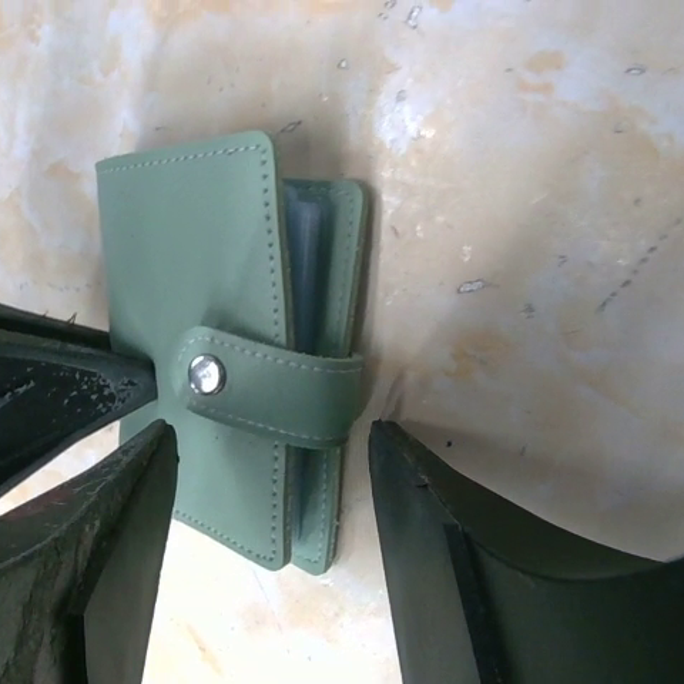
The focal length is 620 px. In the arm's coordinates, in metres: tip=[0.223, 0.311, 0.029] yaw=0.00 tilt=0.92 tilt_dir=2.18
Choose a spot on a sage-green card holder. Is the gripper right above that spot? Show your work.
Sage-green card holder: at (255, 402)
Spot straight below the gripper: (276, 430)
Error right in the picture ≈ -0.002 m
Error up in the picture ≈ 0.007 m
Picture right, in the arm's axes = (cos(yaw), sin(yaw)) = (cos(0.00), sin(0.00)) = (1.000, 0.000)
Picture up, in the arm's axes = (-sin(yaw), cos(yaw)) = (0.000, 1.000)
Move = error right × picture right + error up × picture up = -0.002 × (1.000, 0.000) + 0.007 × (0.000, 1.000) = (-0.002, 0.007) m
Goal = tip + move = (0.223, 0.311) + (-0.002, 0.007) = (0.221, 0.318) m
Length of the move = √((-0.002)² + 0.007²) = 0.007 m
Lined up (within 0.02 m)? 0.007 < 0.02, so yes
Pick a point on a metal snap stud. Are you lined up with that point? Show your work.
Metal snap stud: at (205, 371)
Spot straight below the gripper: (276, 430)
Error right in the picture ≈ -0.014 m
Error up in the picture ≈ 0.014 m
Picture right, in the arm's axes = (cos(yaw), sin(yaw)) = (cos(0.00), sin(0.00)) = (1.000, 0.000)
Picture up, in the arm's axes = (-sin(yaw), cos(yaw)) = (0.000, 1.000)
Move = error right × picture right + error up × picture up = -0.014 × (1.000, 0.000) + 0.014 × (0.000, 1.000) = (-0.014, 0.014) m
Goal = tip + move = (0.223, 0.311) + (-0.014, 0.014) = (0.209, 0.325) m
Length of the move = √((-0.014)² + 0.014²) = 0.01980 m
Lined up (within 0.02 m)? 0.01980 < 0.02, so yes
